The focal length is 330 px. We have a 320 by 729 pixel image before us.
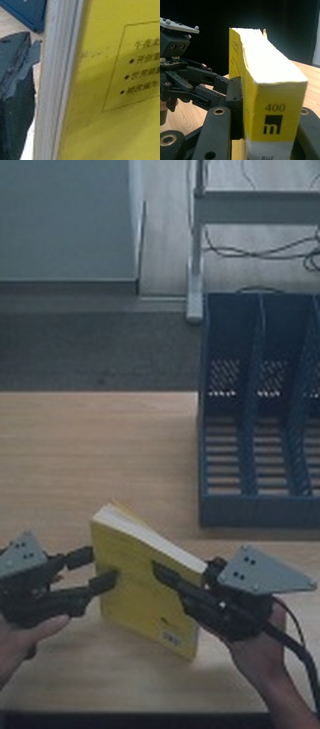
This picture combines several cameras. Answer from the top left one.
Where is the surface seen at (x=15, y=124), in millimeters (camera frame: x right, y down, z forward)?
(-17, 12, 88)

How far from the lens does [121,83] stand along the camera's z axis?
0.110 meters

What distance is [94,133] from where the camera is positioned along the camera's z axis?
0.393ft

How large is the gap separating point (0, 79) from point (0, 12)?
0.274m

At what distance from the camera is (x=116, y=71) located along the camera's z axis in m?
0.106

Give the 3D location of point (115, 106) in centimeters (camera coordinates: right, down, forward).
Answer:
(1.3, 0.9, 11.6)

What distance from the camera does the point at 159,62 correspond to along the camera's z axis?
4.21 inches

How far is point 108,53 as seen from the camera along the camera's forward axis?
9.9cm

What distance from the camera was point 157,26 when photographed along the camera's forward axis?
0.102 m

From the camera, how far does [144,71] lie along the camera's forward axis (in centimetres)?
11.2

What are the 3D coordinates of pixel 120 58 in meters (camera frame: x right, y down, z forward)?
(0.013, -0.007, 0.103)

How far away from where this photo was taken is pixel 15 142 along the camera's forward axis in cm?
8.9

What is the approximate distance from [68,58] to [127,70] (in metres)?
0.022

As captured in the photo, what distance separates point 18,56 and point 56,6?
0.018 metres

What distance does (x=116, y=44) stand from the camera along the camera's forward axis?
0.325ft

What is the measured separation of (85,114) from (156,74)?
2.9 centimetres
